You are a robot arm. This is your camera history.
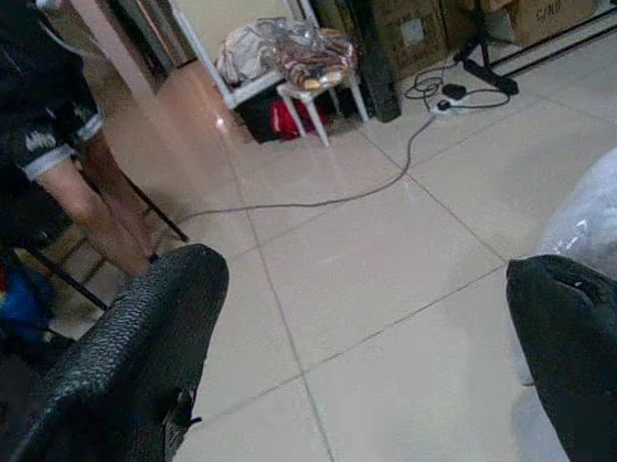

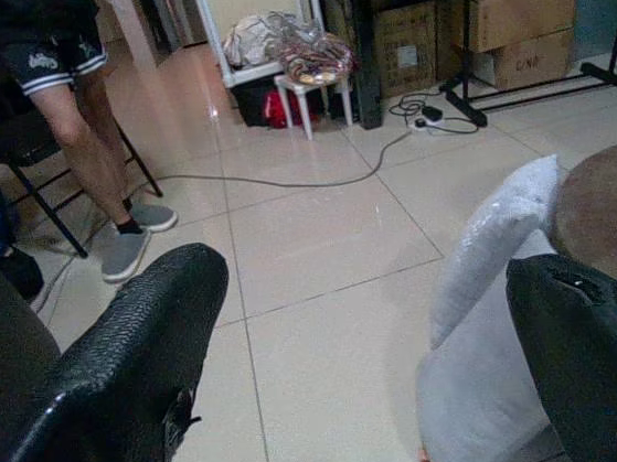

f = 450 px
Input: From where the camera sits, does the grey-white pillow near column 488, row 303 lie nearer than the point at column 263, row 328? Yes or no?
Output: yes
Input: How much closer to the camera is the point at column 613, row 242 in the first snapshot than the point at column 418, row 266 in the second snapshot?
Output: 63.7 cm
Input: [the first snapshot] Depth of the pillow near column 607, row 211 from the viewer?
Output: approx. 61.0 cm
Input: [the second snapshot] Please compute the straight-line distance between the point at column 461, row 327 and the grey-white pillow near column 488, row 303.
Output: approx. 8.2 cm
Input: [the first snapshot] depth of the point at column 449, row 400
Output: approx. 87.6 cm
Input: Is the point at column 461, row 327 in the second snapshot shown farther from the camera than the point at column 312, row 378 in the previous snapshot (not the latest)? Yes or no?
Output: no
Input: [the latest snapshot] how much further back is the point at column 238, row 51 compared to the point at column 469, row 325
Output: approx. 146.2 cm
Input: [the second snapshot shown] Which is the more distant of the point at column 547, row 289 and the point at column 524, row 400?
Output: the point at column 524, row 400
